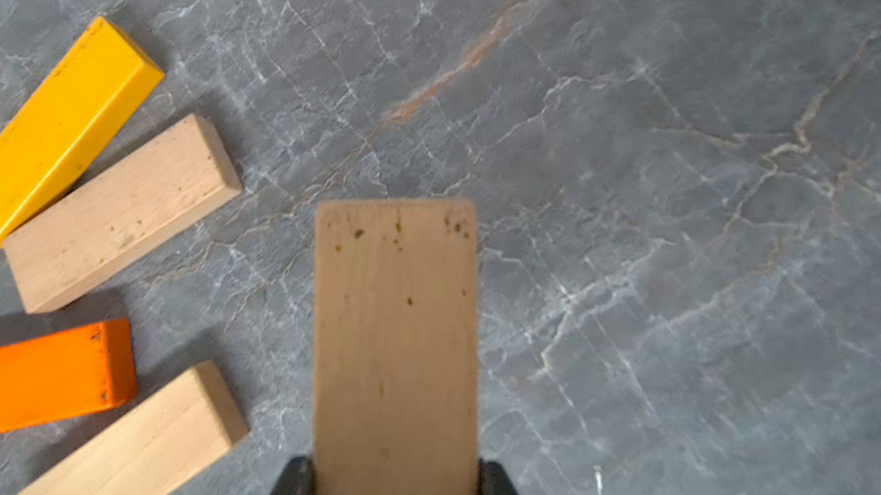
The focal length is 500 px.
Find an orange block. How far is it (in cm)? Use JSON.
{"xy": [62, 375], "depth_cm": 17.8}
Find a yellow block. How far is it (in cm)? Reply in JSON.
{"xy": [101, 82], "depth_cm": 18.9}
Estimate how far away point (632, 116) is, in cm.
17.0
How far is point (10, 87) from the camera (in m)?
0.214
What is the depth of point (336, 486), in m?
0.080
